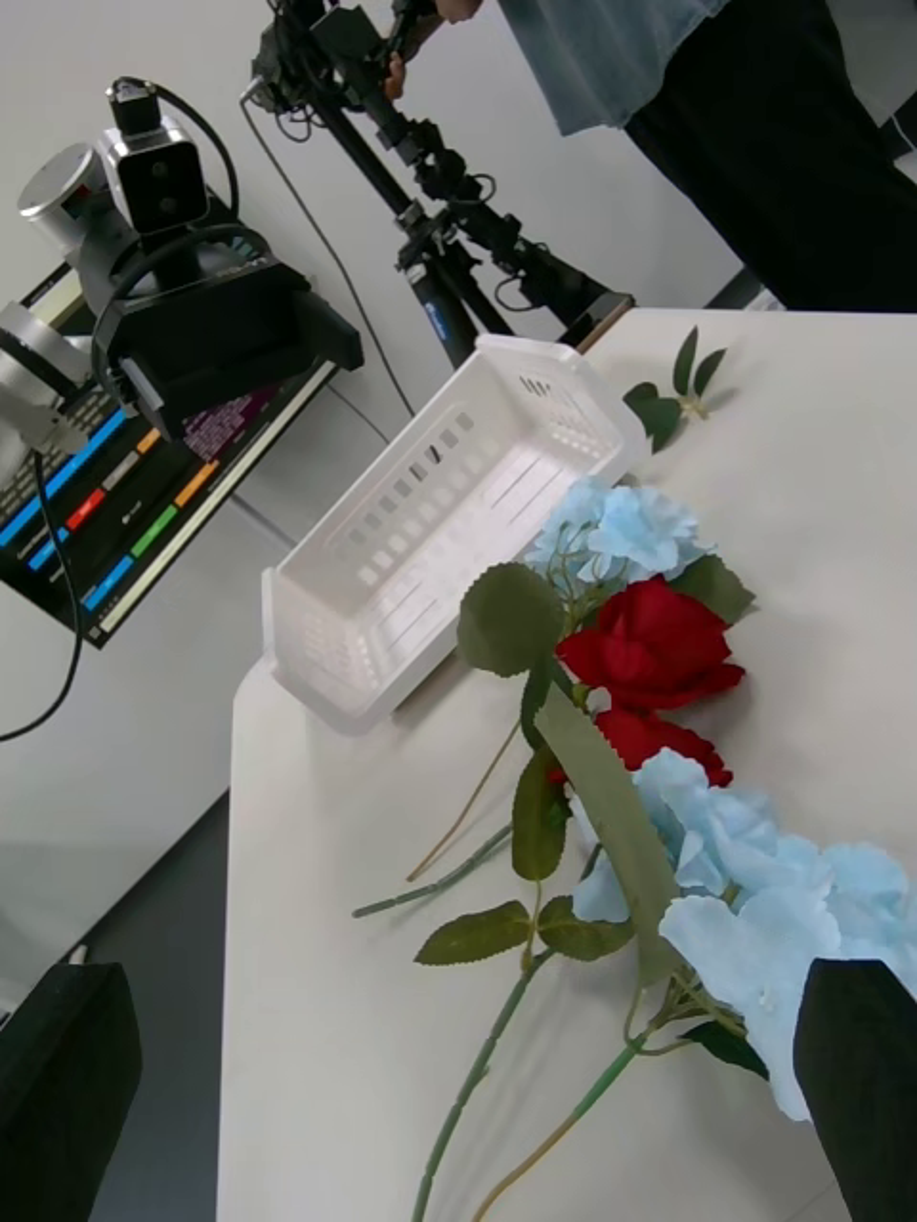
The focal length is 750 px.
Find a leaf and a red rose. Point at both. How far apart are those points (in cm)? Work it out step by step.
Leaf: pixel (495, 930), depth ≈ 36.9 cm
Red rose: pixel (650, 642), depth ≈ 39.0 cm
Gap in the image plane ≈ 16.3 cm
Depth gap = 39.0 - 36.9 = 2.1 cm
Total distance = √(gap in the image plane² + depth gap²) = √(16.3² + 2.1²) = 16.4 cm
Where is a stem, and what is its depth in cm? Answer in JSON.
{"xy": [535, 965], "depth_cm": 37.3}
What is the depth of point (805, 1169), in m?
0.261
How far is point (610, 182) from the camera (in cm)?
217.6
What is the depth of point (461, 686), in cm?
63.1
